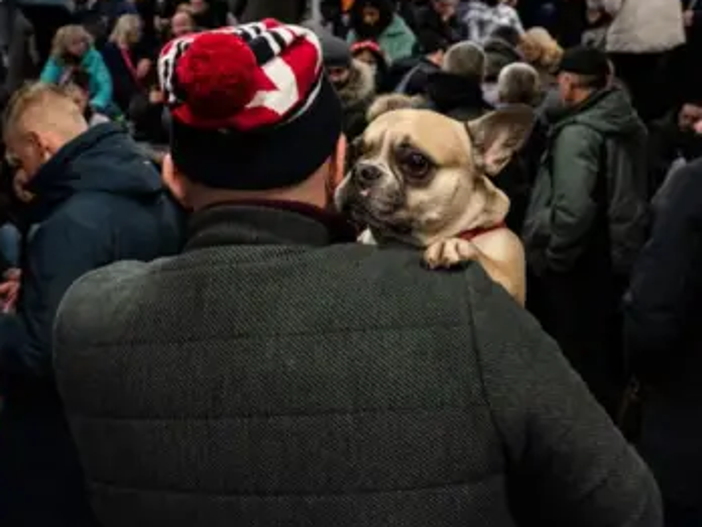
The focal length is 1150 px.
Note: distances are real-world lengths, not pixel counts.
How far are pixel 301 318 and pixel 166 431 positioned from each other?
21 cm

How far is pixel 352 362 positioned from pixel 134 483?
0.31m

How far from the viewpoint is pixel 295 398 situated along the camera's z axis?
130 centimetres

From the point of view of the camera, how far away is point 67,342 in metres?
1.43

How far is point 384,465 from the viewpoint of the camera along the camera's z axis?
1290mm

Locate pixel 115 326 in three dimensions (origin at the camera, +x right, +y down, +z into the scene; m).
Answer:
(-0.28, 0.07, 1.38)

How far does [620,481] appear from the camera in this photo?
52.3 inches

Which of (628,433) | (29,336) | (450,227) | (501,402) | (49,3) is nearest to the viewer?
(501,402)

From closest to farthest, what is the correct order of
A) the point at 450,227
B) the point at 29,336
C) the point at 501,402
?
1. the point at 501,402
2. the point at 450,227
3. the point at 29,336

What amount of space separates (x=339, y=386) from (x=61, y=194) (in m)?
1.49

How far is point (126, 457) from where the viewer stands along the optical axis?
1.38m

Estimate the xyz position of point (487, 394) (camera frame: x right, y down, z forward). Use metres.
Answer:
(0.15, 0.14, 1.27)

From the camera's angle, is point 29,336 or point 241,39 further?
point 29,336

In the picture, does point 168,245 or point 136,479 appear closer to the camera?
point 136,479

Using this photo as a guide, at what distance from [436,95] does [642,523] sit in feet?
11.6

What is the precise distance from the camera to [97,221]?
2.55 m

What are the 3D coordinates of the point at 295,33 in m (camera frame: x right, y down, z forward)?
(-0.07, -0.29, 1.45)

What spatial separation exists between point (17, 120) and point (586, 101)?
2.43m

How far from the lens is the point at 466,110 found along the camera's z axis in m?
4.75

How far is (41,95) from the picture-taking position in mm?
2807

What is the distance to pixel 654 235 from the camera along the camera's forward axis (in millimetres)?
2728

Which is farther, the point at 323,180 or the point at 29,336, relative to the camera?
the point at 29,336

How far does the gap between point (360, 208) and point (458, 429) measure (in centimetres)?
82
